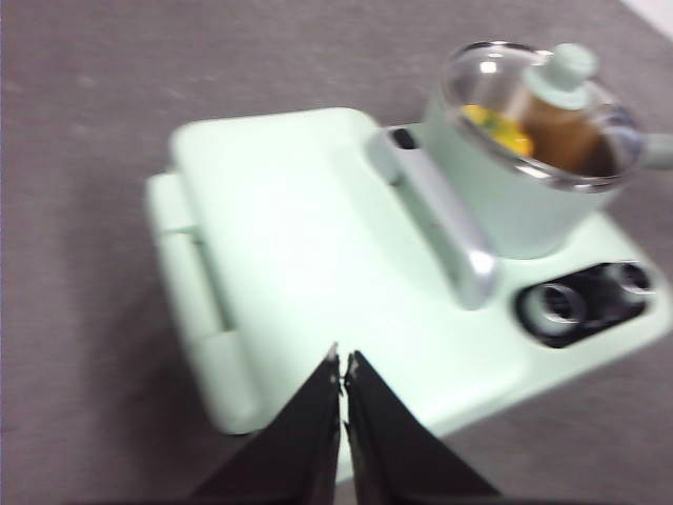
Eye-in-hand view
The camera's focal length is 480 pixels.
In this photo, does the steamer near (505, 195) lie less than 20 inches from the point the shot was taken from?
yep
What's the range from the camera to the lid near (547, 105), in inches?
13.6 inches
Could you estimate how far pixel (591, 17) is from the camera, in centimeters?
85.3 centimeters
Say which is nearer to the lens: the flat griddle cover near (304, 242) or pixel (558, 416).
the flat griddle cover near (304, 242)
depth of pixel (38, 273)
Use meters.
0.352 meters
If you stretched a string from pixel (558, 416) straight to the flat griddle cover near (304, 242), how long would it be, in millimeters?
244 millimeters
